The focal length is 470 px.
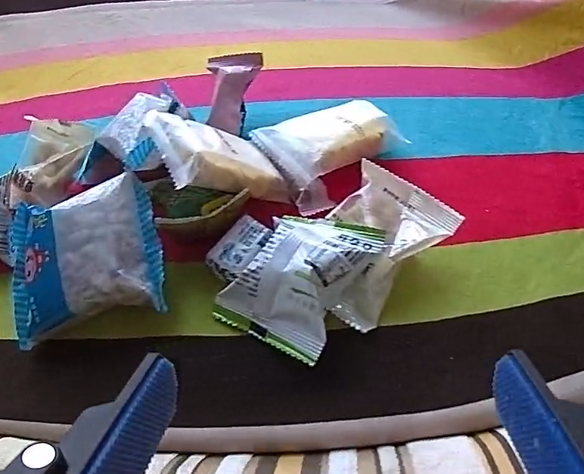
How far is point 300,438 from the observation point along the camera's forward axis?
0.187 meters

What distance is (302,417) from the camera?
19.1cm

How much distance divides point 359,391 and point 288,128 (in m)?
0.152

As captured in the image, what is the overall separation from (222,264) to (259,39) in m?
0.238

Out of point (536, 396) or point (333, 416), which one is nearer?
point (536, 396)

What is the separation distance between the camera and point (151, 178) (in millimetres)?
236

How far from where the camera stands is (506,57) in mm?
357

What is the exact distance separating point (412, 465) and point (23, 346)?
19.0cm

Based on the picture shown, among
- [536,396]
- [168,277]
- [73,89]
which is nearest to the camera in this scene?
[536,396]

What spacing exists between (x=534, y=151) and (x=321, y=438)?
0.237 meters

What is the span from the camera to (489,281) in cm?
22.9

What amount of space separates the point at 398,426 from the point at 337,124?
17.0 cm

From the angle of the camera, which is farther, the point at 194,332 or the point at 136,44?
the point at 136,44

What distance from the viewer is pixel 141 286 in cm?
20.9

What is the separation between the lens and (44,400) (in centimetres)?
19.6

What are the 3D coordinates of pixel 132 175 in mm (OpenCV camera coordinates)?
(-83, -31, 229)

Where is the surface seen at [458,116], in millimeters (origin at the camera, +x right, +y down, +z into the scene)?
(118, -87, 311)

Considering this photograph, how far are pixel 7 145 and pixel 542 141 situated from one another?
40.2 centimetres

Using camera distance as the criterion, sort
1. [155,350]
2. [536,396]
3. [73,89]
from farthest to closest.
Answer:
[73,89]
[155,350]
[536,396]

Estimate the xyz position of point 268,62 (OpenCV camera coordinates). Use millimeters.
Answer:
(-21, -139, 354)

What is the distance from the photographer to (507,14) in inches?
14.12

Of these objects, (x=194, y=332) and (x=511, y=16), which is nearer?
(x=194, y=332)

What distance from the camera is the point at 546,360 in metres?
0.199
